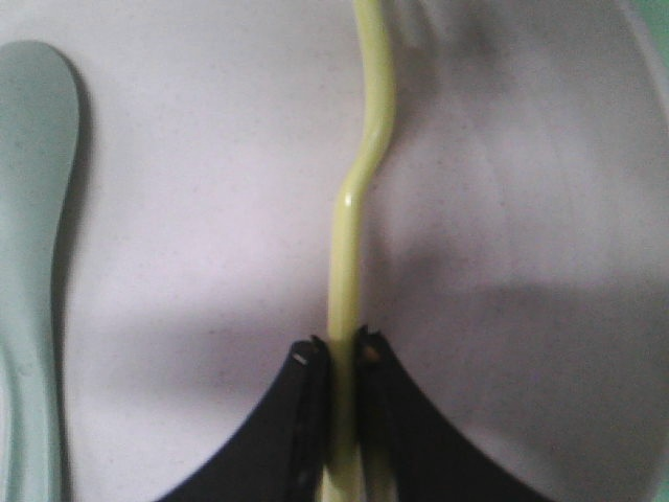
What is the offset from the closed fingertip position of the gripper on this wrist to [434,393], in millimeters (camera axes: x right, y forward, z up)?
(23, 15, -7)

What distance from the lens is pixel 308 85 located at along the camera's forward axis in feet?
0.41

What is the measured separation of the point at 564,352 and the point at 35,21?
0.15m

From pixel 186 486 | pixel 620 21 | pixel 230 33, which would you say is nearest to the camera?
pixel 186 486

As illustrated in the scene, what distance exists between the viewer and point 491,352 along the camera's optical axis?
5.12 inches

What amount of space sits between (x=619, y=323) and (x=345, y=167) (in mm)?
75

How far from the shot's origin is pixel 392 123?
123 mm

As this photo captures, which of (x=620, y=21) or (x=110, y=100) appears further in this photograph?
(x=110, y=100)

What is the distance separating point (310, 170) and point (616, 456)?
0.10 metres

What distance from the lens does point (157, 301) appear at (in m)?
0.13

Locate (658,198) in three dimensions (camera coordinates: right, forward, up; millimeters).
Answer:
(68, 109, 9)

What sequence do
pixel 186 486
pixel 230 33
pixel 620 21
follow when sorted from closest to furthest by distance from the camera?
pixel 186 486 < pixel 620 21 < pixel 230 33

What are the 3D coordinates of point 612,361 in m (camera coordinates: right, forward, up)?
(0.069, 0.127, -0.030)

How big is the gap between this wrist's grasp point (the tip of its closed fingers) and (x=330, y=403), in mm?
32

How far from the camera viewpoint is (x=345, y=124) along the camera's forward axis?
0.13 metres

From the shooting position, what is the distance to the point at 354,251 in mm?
123

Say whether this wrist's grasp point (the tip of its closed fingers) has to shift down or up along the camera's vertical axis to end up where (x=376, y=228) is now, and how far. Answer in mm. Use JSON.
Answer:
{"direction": "up", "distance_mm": 35}

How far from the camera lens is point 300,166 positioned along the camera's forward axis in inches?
5.02

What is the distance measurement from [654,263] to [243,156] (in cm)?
9.7

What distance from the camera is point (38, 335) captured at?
0.436 ft

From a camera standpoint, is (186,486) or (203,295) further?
(203,295)

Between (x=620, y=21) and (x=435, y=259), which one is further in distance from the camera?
(x=435, y=259)

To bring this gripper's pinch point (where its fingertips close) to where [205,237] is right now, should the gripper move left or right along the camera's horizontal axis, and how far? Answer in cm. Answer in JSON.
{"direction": "left", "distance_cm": 3.5}

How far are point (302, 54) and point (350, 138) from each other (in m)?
0.02

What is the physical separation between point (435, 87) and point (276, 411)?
85 mm

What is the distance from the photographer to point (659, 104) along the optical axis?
102 mm

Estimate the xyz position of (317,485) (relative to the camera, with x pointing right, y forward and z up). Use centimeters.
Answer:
(-0.2, 6.3, -3.0)
